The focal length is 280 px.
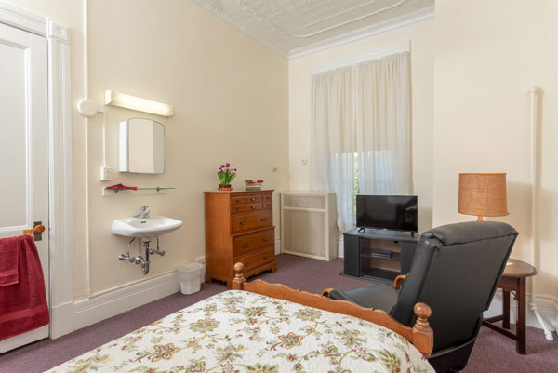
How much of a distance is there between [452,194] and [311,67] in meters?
3.23

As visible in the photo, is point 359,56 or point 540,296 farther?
point 359,56

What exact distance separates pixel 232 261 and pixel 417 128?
308 centimetres

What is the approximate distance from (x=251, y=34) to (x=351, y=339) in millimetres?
4353

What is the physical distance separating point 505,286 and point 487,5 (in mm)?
2502

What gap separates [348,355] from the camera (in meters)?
1.01

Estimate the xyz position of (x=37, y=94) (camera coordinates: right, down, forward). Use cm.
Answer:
(-189, -72, 221)

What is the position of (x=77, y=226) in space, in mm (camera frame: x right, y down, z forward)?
(-1736, 345, 2432)

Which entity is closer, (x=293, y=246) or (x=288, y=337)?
(x=288, y=337)

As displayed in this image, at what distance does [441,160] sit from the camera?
9.39ft

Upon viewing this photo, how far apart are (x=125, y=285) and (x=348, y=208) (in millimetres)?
3143

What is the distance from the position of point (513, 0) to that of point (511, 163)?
1.45m

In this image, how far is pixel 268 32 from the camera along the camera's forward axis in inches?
170

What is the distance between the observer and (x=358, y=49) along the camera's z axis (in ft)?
14.6

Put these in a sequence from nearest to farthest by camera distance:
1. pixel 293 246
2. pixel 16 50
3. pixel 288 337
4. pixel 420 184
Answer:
1. pixel 288 337
2. pixel 16 50
3. pixel 420 184
4. pixel 293 246

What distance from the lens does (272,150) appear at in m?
4.77

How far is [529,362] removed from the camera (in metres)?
1.97

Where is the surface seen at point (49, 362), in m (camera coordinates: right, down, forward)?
(-1.61, 1.23, 1.98)

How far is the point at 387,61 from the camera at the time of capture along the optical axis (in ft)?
13.6

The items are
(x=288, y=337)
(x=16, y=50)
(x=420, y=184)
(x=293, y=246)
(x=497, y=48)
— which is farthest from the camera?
(x=293, y=246)

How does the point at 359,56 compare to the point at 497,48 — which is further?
the point at 359,56

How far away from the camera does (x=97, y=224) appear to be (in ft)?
8.37

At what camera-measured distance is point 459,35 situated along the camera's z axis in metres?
2.75
